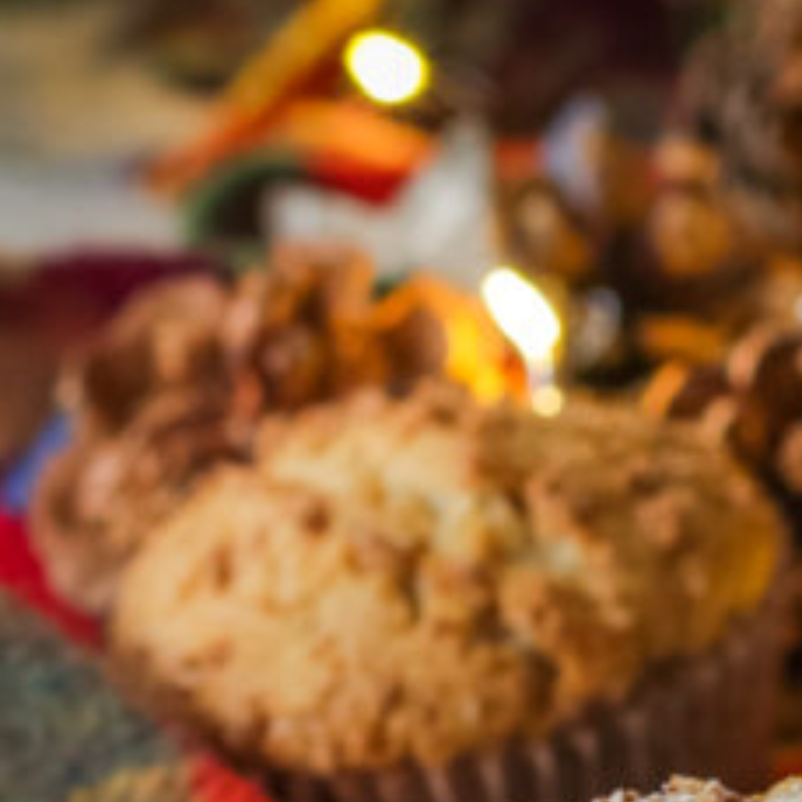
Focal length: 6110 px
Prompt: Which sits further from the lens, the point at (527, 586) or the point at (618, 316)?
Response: That's the point at (618, 316).

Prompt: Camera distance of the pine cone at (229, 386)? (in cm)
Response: It's 70.8 cm away.

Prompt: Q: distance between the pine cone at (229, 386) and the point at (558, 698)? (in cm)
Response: They're about 8.9 cm apart.

